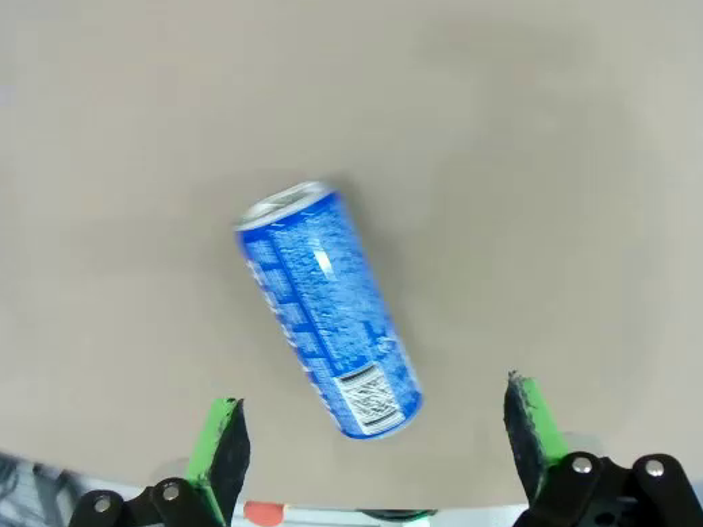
> Okay, how far behind the spot at pixel (450, 84) does the spot at pixel (7, 247) sit? Answer in a sentence.
Measured from the camera, the spot at pixel (7, 247) sits behind the spot at pixel (450, 84) by 0.048 metres.
> Now find how far the spot at pixel (450, 84) is from the spot at pixel (430, 502). Answer in a sentence.
The estimated distance from the spot at pixel (450, 84) to the spot at pixel (430, 502) is 0.292 metres.
> Are the camera and the spot at pixel (310, 457) less than 0.24 metres apart? Reply YES or NO.
NO
> From where this photo was taken, how far away is the spot at pixel (84, 162)? Answer in a sentence.
The camera is separated from the spot at pixel (84, 162) by 0.254 metres.
> What distance is the spot at pixel (242, 12) from the camera at? Tell me briefly.
The depth of the spot at pixel (242, 12) is 0.221 metres.
> Estimate, in the real 3D scene, the distance from the spot at pixel (84, 162) to the spot at pixel (242, 12). Answer in a sentence.
In the real scene, the spot at pixel (84, 162) and the spot at pixel (242, 12) are separated by 0.126 metres, point to point.
> Let me know whether the spot at pixel (300, 457) is farther from the camera than 0.1 metres. Reply YES or NO.
YES
> Length of the straight line joining the spot at pixel (7, 247) and the spot at pixel (310, 457)? Answer in a sentence.
The direct distance between the spot at pixel (7, 247) and the spot at pixel (310, 457) works out to 0.258 metres.
